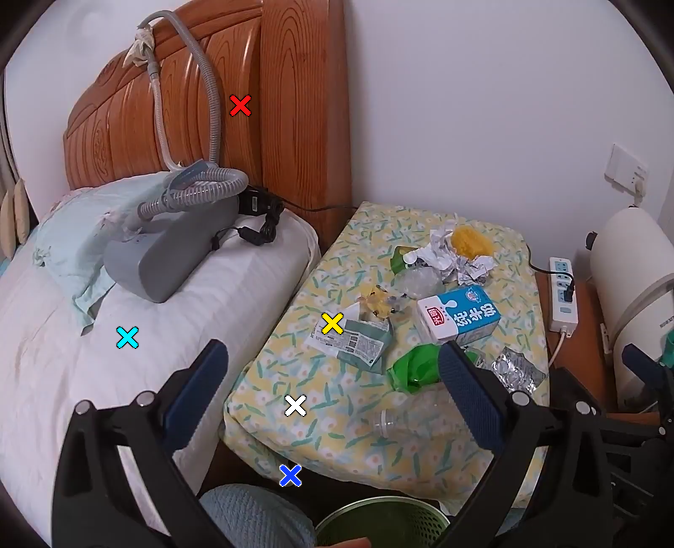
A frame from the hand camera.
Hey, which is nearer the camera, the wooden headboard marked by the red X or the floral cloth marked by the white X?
floral cloth

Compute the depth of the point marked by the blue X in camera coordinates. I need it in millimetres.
314

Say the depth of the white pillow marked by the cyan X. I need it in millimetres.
268

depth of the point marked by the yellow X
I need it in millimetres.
298

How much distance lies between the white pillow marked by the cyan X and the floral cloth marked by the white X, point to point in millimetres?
250

